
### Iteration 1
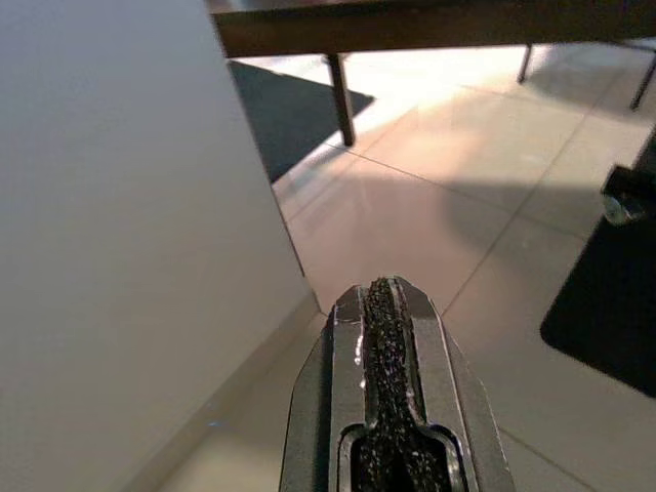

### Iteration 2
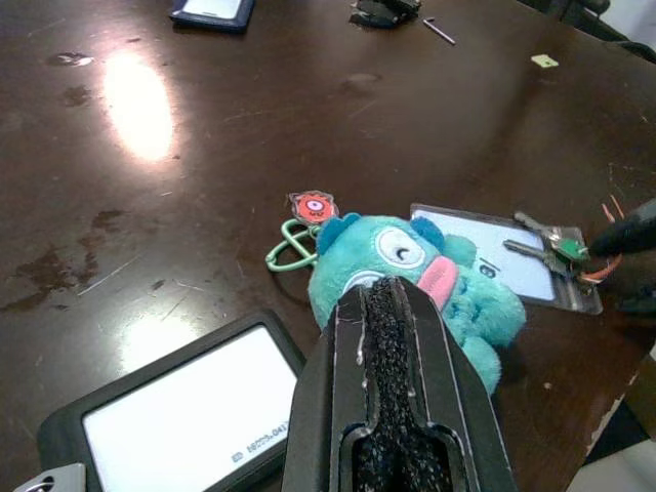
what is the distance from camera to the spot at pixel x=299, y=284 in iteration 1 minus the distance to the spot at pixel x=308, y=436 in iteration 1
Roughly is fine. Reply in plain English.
The spot at pixel x=299, y=284 in iteration 1 is farther from the camera than the spot at pixel x=308, y=436 in iteration 1 by 32 inches.
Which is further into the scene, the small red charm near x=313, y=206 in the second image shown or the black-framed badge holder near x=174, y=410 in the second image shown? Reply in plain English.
Of the pair the small red charm near x=313, y=206 in the second image shown and the black-framed badge holder near x=174, y=410 in the second image shown, the one farther out is the small red charm.
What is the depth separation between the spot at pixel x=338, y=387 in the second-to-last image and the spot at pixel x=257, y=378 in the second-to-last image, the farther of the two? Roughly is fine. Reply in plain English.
Compared with the spot at pixel x=338, y=387 in the second-to-last image, the spot at pixel x=257, y=378 in the second-to-last image is farther from the lens by 32 inches.
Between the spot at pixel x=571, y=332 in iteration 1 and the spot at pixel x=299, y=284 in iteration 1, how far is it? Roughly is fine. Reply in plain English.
As the crow flies, the spot at pixel x=299, y=284 in iteration 1 to the spot at pixel x=571, y=332 in iteration 1 is 22 inches.
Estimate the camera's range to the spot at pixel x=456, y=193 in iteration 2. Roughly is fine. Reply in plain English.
Seen from the camera, the spot at pixel x=456, y=193 in iteration 2 lies at a depth of 11 inches.
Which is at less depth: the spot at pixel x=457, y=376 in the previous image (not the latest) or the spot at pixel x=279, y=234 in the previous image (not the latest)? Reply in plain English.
Between the spot at pixel x=457, y=376 in the previous image (not the latest) and the spot at pixel x=279, y=234 in the previous image (not the latest), the one more in the foreground is the spot at pixel x=457, y=376 in the previous image (not the latest).
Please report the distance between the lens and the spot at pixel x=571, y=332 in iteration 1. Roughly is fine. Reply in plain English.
Measured from the camera, the spot at pixel x=571, y=332 in iteration 1 is 33 inches away.
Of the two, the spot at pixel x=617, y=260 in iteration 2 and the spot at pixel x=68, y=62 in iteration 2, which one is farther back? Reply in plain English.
Out of the spot at pixel x=617, y=260 in iteration 2 and the spot at pixel x=68, y=62 in iteration 2, the one further from the camera is the spot at pixel x=68, y=62 in iteration 2.
